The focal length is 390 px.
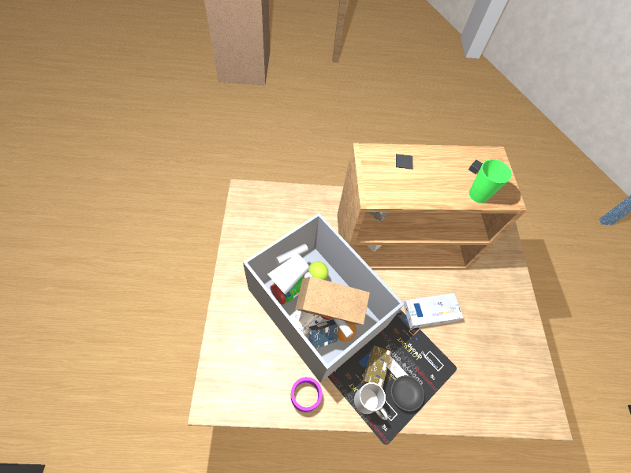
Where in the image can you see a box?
(323, 333)

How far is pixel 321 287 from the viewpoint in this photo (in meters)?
1.11

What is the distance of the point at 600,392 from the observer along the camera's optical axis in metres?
2.02

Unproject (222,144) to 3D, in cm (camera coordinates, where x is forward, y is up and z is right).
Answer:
(266.0, 62.6, -63.7)

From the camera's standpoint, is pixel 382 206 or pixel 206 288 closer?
pixel 382 206

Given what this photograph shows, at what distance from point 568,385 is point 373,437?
1070mm

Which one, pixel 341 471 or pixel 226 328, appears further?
pixel 341 471

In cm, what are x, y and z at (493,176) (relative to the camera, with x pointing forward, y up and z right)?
(110.0, 17.0, 50.1)

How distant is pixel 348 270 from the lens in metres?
1.33

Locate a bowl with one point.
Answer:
(407, 392)

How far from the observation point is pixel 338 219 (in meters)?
1.51

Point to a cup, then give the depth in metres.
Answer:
(487, 185), 1.048 metres

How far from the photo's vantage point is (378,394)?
3.942 ft

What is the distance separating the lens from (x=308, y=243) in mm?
1409

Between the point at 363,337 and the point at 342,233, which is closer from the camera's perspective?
the point at 363,337

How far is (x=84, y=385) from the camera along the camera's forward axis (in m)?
1.86

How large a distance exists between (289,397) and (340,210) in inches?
26.51

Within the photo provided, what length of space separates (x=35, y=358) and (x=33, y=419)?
11.18 inches

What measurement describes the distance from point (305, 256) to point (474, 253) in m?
0.61

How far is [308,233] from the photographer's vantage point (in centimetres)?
133.7
